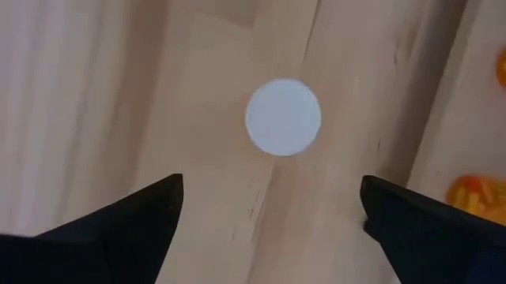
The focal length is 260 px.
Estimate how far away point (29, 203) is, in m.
0.201
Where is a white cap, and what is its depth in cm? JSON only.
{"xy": [282, 117], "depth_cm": 14.5}
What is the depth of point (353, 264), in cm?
23.6
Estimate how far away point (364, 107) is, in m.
0.220
